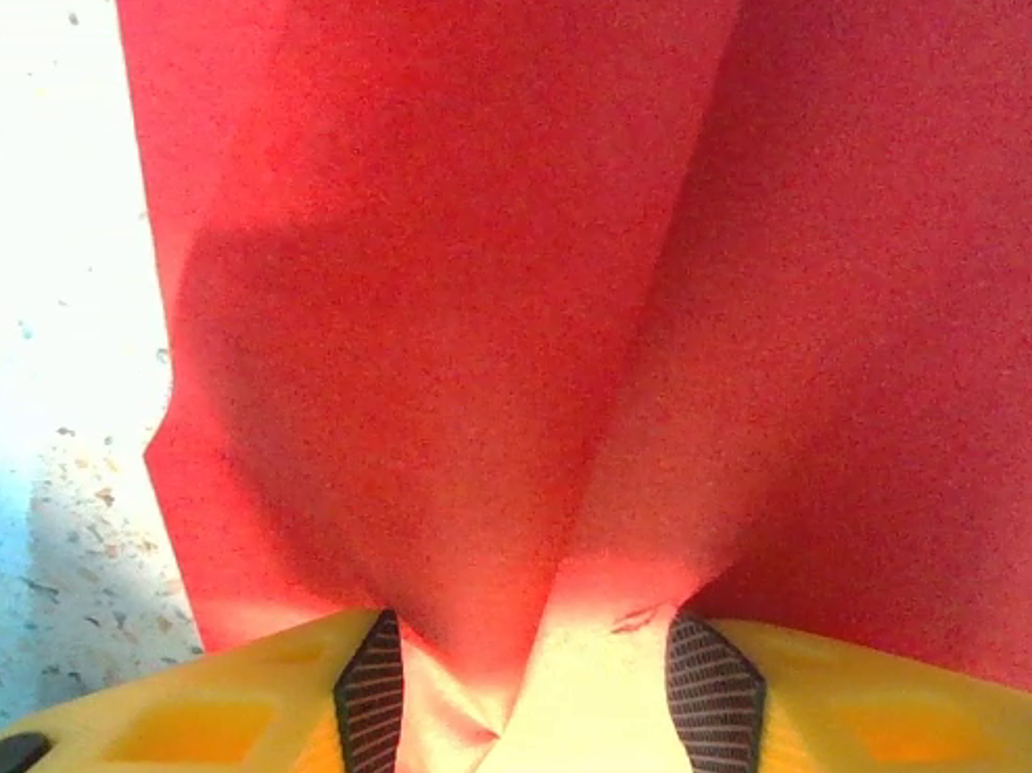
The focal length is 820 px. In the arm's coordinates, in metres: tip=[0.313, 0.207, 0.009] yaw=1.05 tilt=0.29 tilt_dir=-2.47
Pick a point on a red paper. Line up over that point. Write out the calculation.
Red paper: pixel (857, 410)
Going straight down, the gripper lands at: (555, 636)
Error right in the image ~ 0.029 m
Error up in the image ~ 0.033 m
Image right, in the arm's axes = (cos(yaw), sin(yaw)) = (cos(1.05), sin(1.05)) = (0.498, 0.867)
Image up, in the arm's axes = (-sin(yaw), cos(yaw)) = (-0.867, 0.498)
Move = error right * image right + error up * image up = 0.029 * (0.498, 0.867) + 0.033 * (-0.867, 0.498) = (-0.014, 0.042) m
Goal = tip + move = (0.313, 0.207) + (-0.014, 0.042) = (0.299, 0.249) m
Distance to move = sqrt((-0.014)**2 + 0.042**2) = 0.044 m
Already lined up (within 0.02 m)? 0.044 >= 0.02, so no
